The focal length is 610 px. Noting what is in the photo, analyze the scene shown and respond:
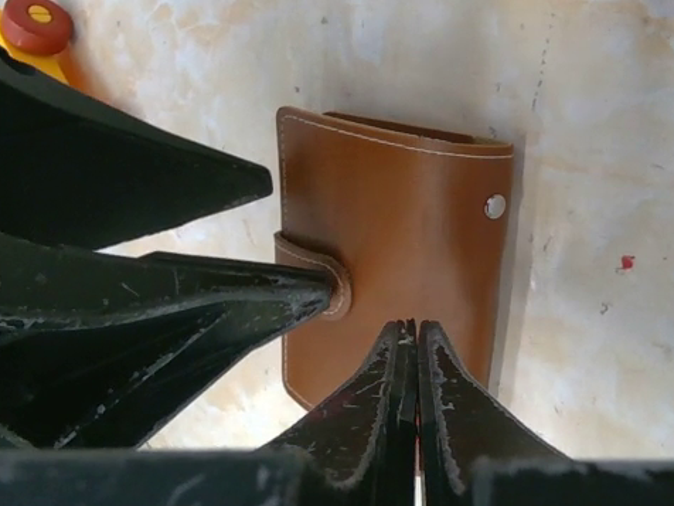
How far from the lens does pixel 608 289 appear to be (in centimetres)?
14.9

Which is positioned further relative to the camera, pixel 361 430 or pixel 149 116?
pixel 149 116

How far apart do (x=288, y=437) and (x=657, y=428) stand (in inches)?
4.41

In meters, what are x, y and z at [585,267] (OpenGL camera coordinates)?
(0.065, -0.004, -0.152)

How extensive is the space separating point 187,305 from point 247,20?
123 millimetres

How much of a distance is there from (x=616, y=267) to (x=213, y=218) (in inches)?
6.88

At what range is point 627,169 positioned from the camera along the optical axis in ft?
0.451

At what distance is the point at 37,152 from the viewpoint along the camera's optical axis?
166mm

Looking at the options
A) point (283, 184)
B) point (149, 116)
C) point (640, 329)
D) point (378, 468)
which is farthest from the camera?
point (149, 116)

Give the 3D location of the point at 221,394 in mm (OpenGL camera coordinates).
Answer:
(-53, -67, -302)

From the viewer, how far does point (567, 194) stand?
0.151m

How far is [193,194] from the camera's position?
0.644 feet

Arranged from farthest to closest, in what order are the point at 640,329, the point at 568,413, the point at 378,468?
the point at 568,413, the point at 640,329, the point at 378,468

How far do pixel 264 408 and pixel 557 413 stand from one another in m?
0.146

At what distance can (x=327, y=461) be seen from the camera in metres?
0.071

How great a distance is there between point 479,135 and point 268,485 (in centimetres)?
14.6

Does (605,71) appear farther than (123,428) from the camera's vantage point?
No

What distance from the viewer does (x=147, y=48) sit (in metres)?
0.274

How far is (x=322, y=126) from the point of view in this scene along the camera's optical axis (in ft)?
0.583

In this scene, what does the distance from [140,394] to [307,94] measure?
109 millimetres

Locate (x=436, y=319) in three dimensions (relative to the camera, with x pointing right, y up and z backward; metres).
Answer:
(0.028, -0.018, -0.168)

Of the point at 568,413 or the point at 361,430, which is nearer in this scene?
the point at 361,430

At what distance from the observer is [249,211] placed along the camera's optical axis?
25.0 cm
